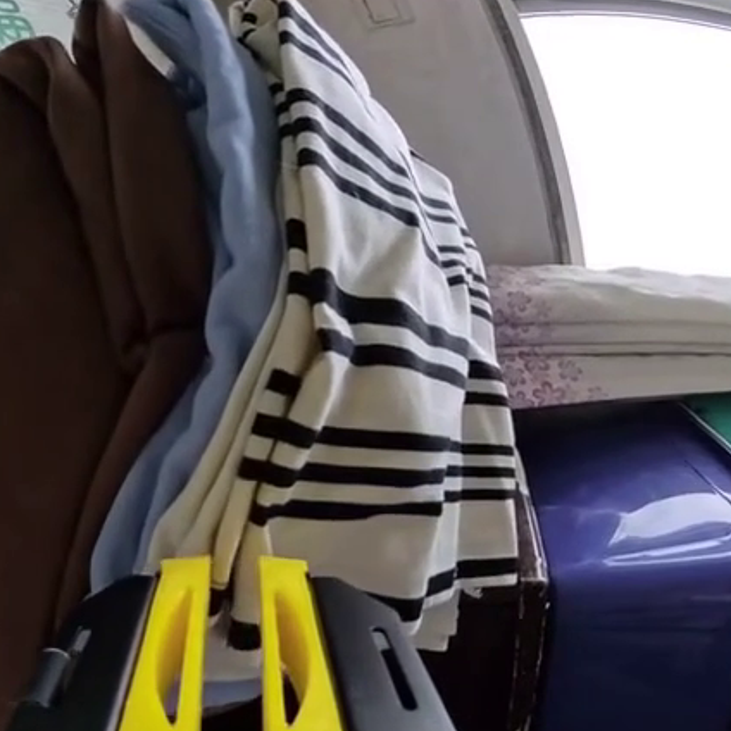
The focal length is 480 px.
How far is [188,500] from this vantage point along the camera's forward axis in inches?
5.94

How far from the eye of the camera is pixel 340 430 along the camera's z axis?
0.186 meters

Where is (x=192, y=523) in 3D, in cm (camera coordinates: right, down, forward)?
(-5.8, 5.2, 15.1)

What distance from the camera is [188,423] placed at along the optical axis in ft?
0.573

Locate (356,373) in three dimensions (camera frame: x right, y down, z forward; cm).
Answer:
(-0.4, 0.3, 19.2)

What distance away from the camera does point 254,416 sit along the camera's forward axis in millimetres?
156

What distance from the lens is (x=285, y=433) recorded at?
159 millimetres

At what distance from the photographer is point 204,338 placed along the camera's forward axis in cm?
19.6

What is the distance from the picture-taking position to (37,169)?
6.34 inches

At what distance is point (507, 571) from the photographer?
312 mm

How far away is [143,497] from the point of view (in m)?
0.163
